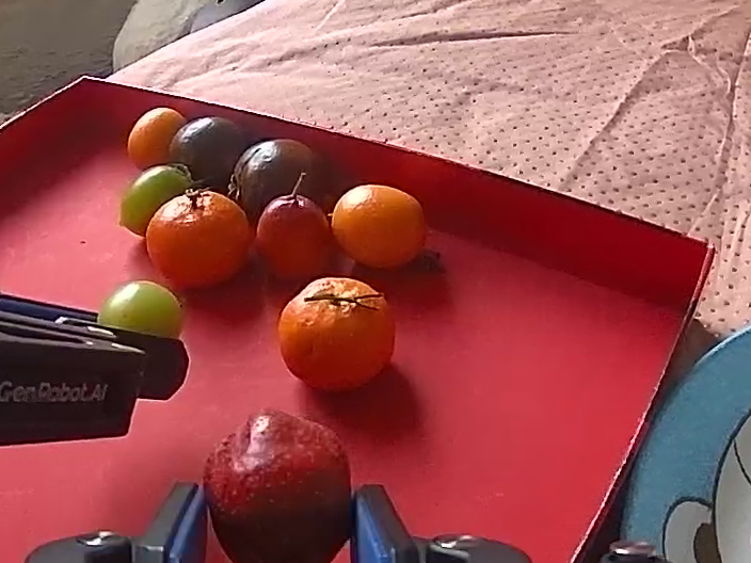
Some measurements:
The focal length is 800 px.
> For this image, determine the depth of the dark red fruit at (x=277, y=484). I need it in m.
Around 0.130 m
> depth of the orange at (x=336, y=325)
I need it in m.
Around 0.254 m
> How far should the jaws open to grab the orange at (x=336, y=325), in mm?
Around 38 mm
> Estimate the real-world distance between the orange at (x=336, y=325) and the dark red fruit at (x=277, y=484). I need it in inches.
Around 5.0 in
